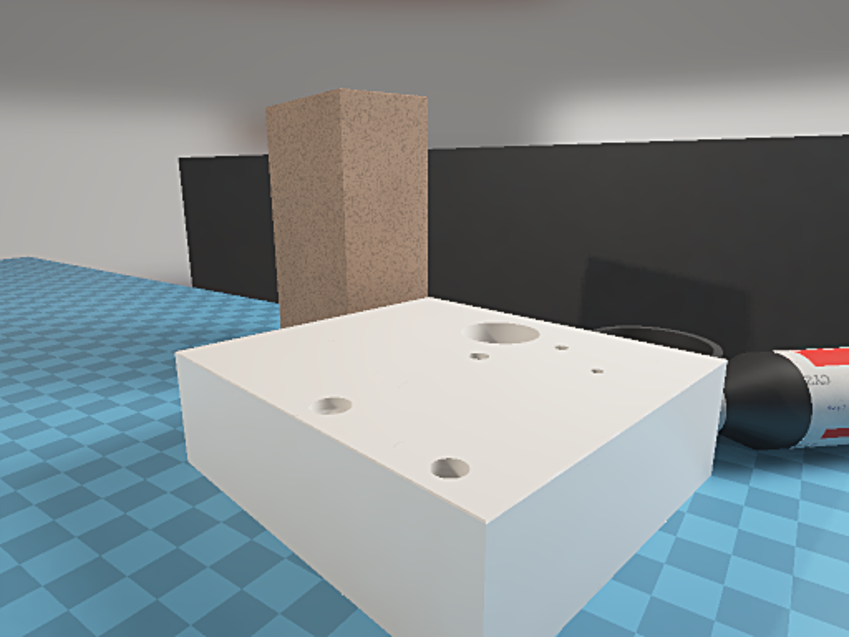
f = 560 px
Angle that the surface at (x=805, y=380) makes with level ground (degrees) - 46°
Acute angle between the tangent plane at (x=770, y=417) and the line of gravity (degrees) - 2°
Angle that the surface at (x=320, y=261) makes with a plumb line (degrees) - 0°
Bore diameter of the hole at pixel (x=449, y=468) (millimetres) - 12mm
